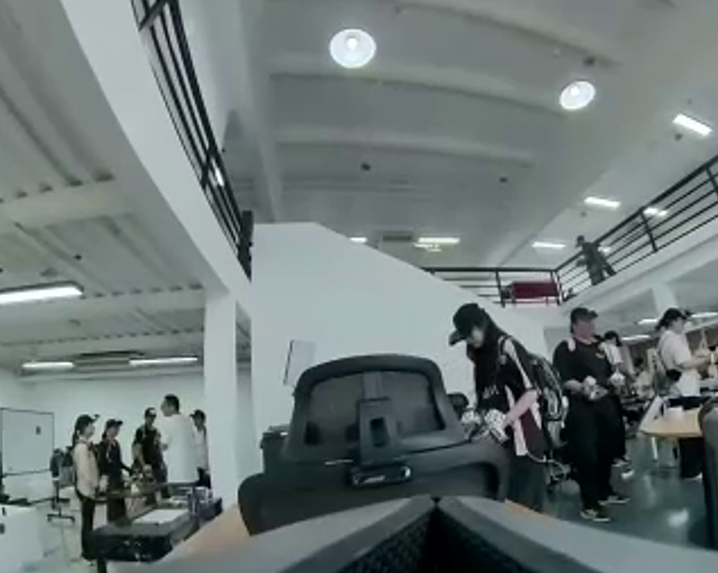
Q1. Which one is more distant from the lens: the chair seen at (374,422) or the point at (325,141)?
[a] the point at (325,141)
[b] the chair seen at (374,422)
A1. a

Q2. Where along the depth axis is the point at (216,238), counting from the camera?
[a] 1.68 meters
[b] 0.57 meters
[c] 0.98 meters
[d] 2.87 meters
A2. d

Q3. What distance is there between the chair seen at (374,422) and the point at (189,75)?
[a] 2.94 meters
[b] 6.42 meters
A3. a

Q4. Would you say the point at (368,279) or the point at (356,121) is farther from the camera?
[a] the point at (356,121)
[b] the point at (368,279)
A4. a

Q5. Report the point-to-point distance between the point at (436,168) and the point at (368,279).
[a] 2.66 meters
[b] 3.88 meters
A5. b

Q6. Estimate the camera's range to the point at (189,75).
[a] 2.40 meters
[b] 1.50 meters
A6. a

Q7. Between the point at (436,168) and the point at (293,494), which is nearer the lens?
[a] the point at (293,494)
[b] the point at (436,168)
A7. a

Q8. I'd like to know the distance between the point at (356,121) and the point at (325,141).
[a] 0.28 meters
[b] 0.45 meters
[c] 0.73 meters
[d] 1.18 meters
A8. c

